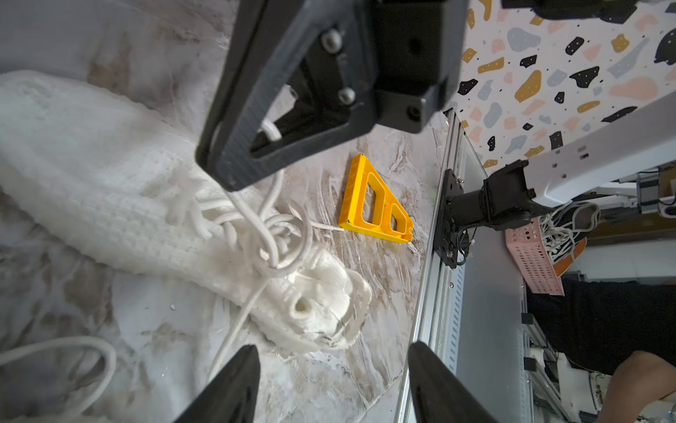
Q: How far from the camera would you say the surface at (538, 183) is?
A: Estimated at 33.1 cm.
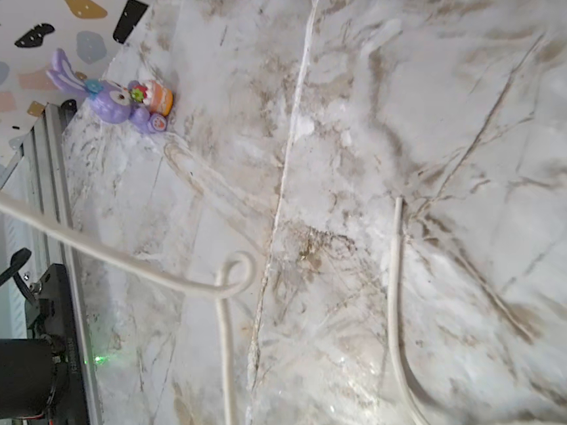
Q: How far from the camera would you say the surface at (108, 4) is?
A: Estimated at 53.7 cm.
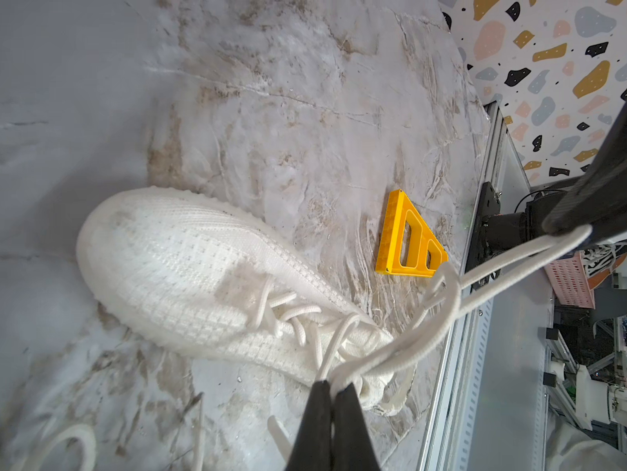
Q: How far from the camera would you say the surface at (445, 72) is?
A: Estimated at 42.5 cm.
